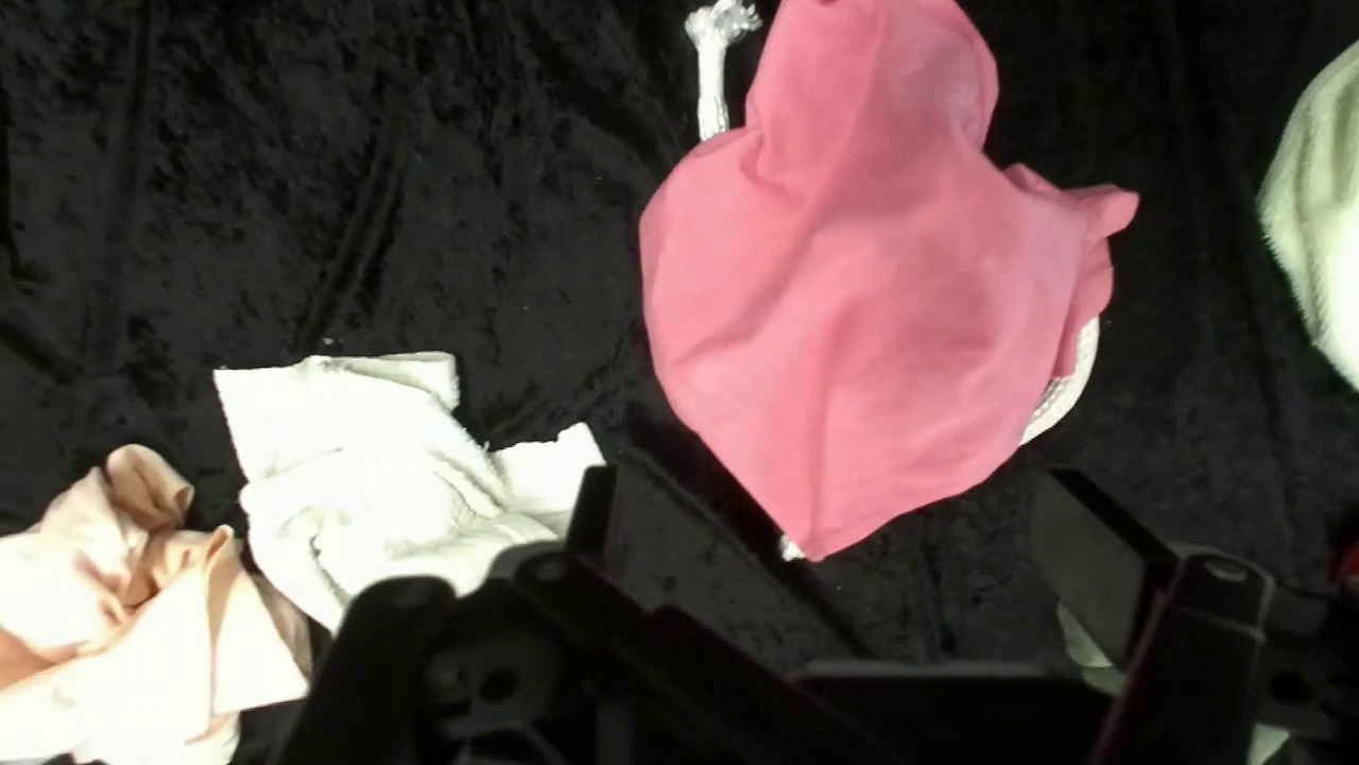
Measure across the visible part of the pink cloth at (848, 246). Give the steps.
Actual span: about 17.5 cm
Edge pixels: (738, 129), (1023, 431)
Apparent span = sqrt((1023 - 738)^2 + (431 - 129)^2) = 415 px
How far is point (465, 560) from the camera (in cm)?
37.9
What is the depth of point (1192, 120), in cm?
32.9
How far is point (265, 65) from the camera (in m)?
0.39
